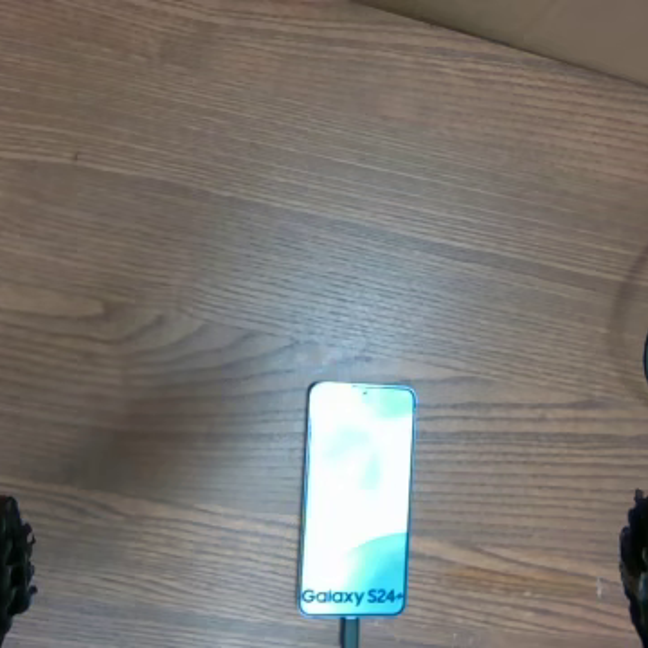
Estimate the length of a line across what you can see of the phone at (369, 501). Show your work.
True span: about 7.3 cm
Edge pixels: (305, 498), (409, 503)
Span in pixels = sqrt((409 - 305)^2 + (503 - 498)^2) = 104 px
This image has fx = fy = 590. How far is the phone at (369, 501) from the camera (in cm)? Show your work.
Distance = focal length * true span / span in pixels = 590 * 7.3 / 104 = 41.4 cm
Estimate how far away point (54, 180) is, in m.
0.39
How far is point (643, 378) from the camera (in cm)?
45.0
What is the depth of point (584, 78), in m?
0.46
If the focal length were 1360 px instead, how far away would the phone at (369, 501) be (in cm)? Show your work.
Distance = focal length * true span / span in pixels = 1360 * 7.3 / 104 = 95.5 cm
